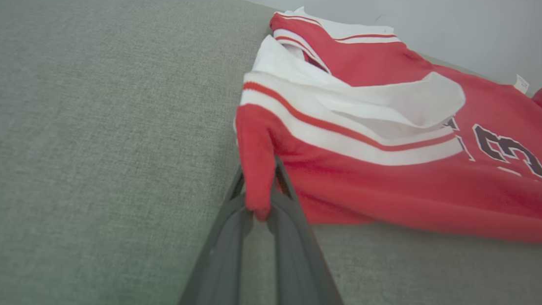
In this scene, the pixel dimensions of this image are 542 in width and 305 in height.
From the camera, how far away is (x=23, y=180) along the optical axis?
0.341 feet

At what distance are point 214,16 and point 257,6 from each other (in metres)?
0.09

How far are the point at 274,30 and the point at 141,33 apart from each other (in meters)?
0.13

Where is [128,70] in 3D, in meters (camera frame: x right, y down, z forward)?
(-0.102, -0.058, 0.163)

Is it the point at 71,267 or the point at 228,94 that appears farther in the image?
the point at 228,94

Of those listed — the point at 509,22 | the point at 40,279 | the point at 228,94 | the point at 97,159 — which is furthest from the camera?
the point at 509,22

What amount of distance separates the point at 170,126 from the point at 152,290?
0.09m

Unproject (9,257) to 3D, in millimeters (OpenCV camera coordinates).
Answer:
(-109, 44, 87)

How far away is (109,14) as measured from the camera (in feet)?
0.68

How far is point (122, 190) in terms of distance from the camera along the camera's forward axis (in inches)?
4.54

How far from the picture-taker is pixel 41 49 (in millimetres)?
157

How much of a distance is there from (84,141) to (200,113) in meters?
0.07

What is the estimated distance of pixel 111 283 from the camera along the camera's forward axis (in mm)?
94

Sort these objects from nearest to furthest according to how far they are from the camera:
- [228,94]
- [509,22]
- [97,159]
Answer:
[97,159]
[228,94]
[509,22]

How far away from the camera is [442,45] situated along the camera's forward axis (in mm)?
578

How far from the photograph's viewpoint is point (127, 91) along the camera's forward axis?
151mm

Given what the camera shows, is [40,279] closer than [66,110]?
Yes

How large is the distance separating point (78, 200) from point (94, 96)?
0.233 feet

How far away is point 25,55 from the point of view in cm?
15.0

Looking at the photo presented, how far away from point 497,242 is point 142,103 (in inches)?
10.27

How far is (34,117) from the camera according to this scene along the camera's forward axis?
12.3 cm

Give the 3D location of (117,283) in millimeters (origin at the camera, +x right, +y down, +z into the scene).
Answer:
(-65, 56, 94)

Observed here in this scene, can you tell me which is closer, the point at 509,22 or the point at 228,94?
the point at 228,94
